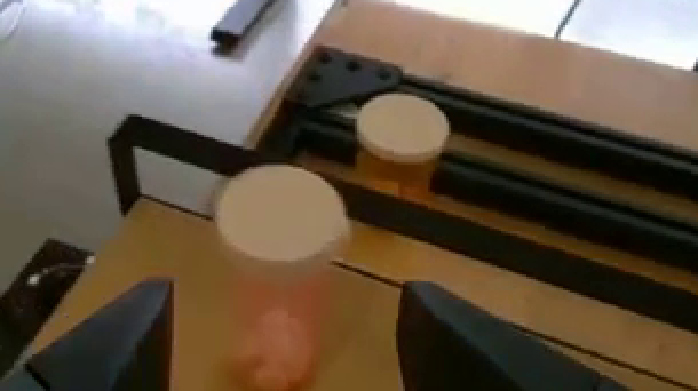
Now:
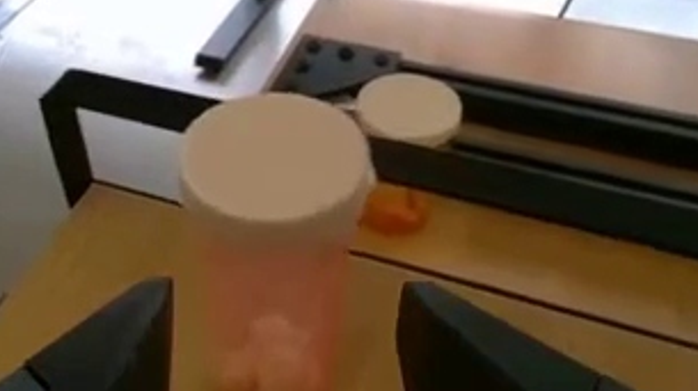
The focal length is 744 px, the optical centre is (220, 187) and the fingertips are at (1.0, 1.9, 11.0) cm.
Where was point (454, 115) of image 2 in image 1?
[441, 138]
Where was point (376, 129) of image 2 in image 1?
[372, 144]
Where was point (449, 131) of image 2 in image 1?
[436, 150]
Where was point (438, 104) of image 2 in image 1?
[428, 127]
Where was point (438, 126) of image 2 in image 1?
[426, 146]
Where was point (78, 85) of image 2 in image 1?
[137, 130]
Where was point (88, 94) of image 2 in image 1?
[144, 138]
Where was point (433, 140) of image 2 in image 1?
[422, 157]
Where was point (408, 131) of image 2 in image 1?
[400, 148]
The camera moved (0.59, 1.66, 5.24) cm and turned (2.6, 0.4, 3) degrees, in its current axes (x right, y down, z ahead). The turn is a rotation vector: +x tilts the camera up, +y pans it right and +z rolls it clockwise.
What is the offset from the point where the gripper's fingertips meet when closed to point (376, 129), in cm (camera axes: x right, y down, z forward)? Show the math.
Same point in image 1: (372, 144)
Lens distortion: small
Corrected for the turn = (372, 144) rotated by (-2.6, -0.4, -3) degrees = (365, 170)
Shift in y = 170 - 129 = 41 px
Pixels from centre = 170 - 187 = -17 px
Depth = (focal length × move down - pixels from centre × move ahead) / shift = (744 × 1.66 - (-17) × 5.24) / 41 = (1235.04 - (-89.08)) / 41 = 1324.12 / 41 = 32.3 cm
Right of the camera = (x - centre x) × depth / focal length = (376 - 220) × 32.3 / 744 = 6.8 cm
Down from the camera = (y - centre y) × depth / focal length = (129 - 187) × 32.3 / 744 = -2.5 cm
From the fingertips = (right, down, depth) - fingertips = (6.8, -2.5, 32.3) - (1.0, 1.9, 11.0) = (5.8, -4.4, 21.3) cm
If I closed now, would that point be between the fingertips? no
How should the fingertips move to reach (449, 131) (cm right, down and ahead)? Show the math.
Same point in image 1: (436, 150)
Lens distortion: small
Corrected for the turn = (436, 150) rotated by (-2.6, -0.4, -3) degrees = (429, 173)
Shift in y = 173 - 131 = 42 px
Pixels from centre = 173 - 187 = -14 px
Depth = (focal length × move down - pixels from centre × move ahead) / shift = (744 × 1.66 - (-14) × 5.24) / 42 = (1235.04 - (-73.36)) / 42 = 1308.4 / 42 = 31.2 cm
Right of the camera = (x - centre x) × depth / focal length = (449 - 220) × 31.2 / 744 = 9.6 cm
Down from the camera = (y - centre y) × depth / focal length = (131 - 187) × 31.2 / 744 = -2.3 cm
From the fingertips = (right, down, depth) - fingertips = (9.6, -2.3, 31.2) - (1.0, 1.9, 11.0) = (8.6, -4.2, 20.2) cm
If I closed now, would that point be between the fingertips? no
